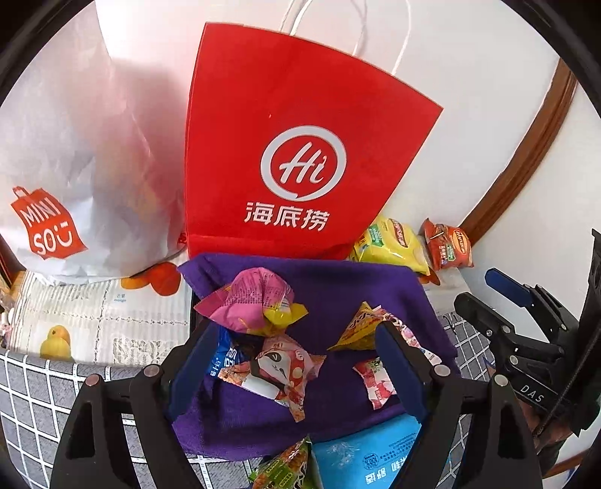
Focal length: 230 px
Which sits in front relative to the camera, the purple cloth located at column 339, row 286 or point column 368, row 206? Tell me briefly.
Point column 368, row 206 is nearer.

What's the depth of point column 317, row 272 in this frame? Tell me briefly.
About 30.3 centimetres.

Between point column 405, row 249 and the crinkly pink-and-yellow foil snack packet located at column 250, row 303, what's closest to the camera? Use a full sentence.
It looks like the crinkly pink-and-yellow foil snack packet located at column 250, row 303 is nearer.

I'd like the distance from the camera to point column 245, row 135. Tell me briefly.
Somewhere near 17.1 centimetres.

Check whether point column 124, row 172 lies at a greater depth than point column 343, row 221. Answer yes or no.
No

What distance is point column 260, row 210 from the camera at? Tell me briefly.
Approximately 24.1 centimetres.

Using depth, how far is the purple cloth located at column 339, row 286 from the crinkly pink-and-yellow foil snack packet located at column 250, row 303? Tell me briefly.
About 15.6 centimetres.

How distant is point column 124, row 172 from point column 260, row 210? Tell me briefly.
Roughly 14.7 centimetres in a straight line.

